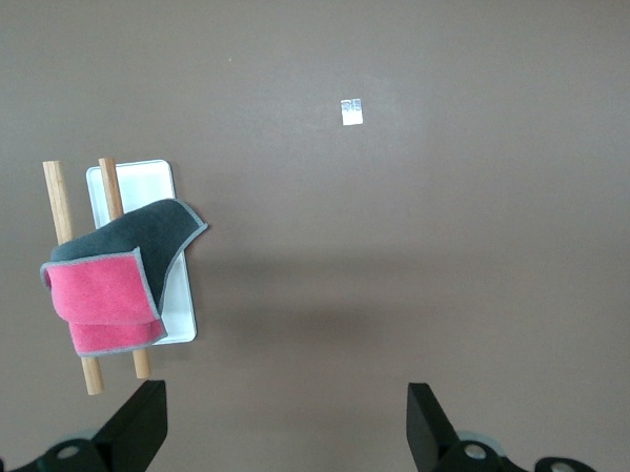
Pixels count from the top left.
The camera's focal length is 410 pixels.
Tell me how far into the scene the surface at (564, 94) sits, measured from the camera. Report lengths in centimeters.
49.3
Depth to the surface at (60, 58), please. Report lengths in centimeters.
49.4
depth of the surface at (36, 60)
Report lengths in centimeters.
49.5
Is the surface at (449, 0) at less than 20 cm from the camera? Write 1 for yes and 0 for no.
0
is the surface at (349, 150) closer than 30 cm to the camera
Write 1 for yes and 0 for no.
0
Report the depth value at the surface at (307, 374). Report lengths in centimeters.
55.2
